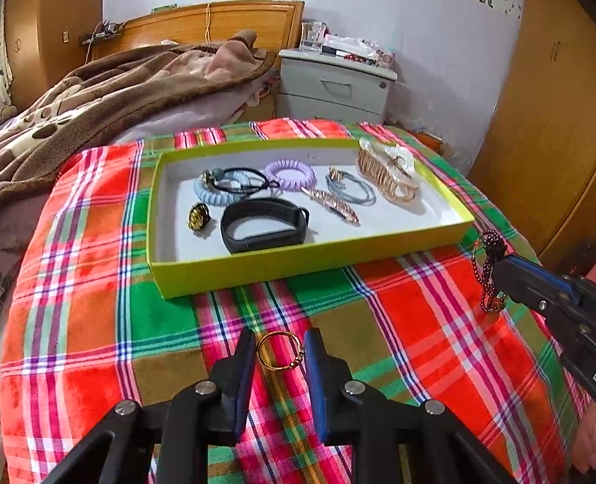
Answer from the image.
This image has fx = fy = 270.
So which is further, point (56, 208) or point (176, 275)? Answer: Point (56, 208)
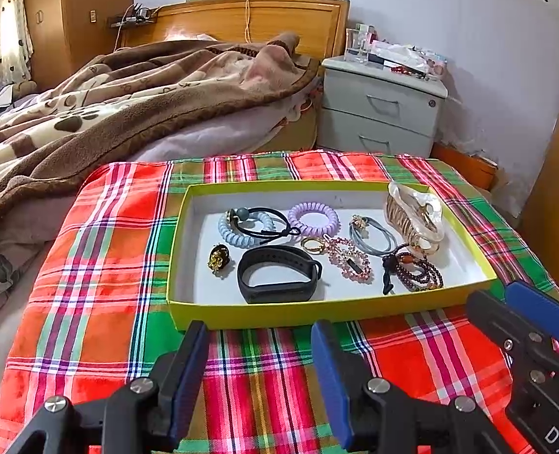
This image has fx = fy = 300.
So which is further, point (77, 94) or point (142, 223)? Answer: Point (77, 94)
